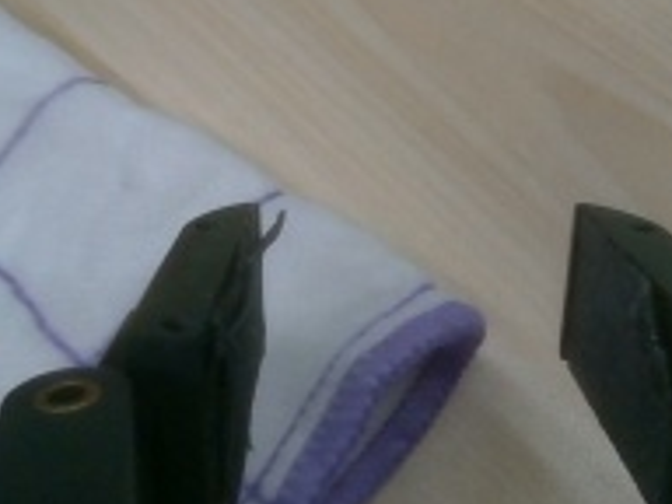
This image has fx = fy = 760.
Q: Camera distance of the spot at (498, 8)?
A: Around 7 inches
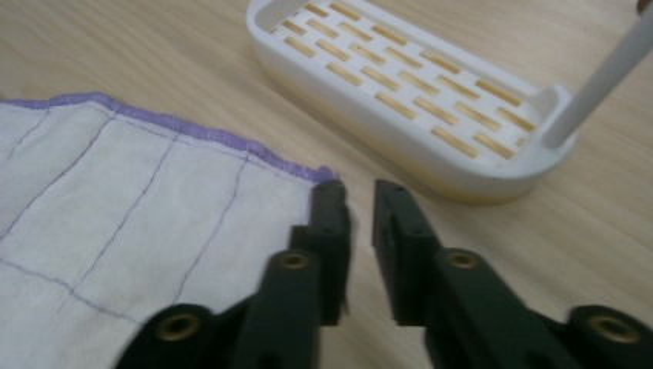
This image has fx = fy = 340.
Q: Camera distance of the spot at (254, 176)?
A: Around 6 inches
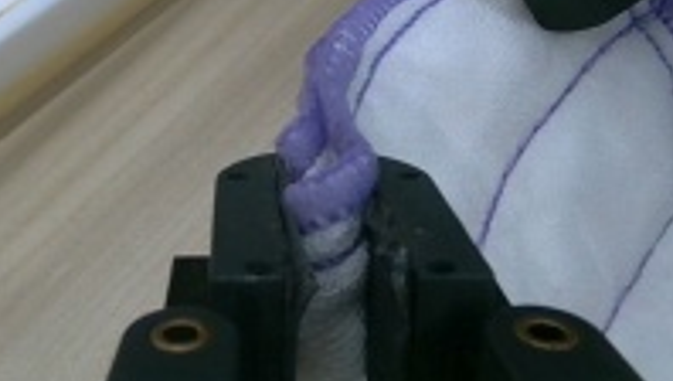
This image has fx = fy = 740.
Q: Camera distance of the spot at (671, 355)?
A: Around 7 inches
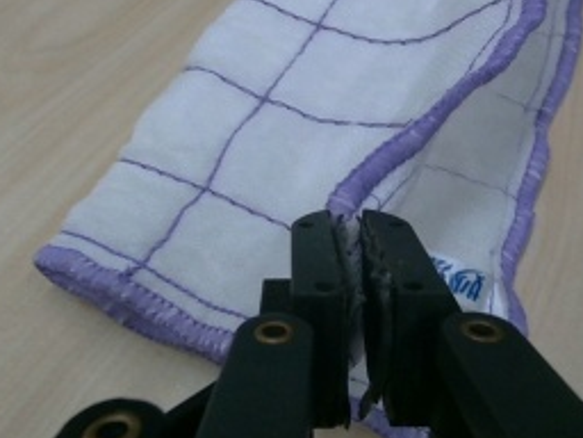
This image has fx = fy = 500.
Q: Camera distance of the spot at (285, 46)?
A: Around 8 inches
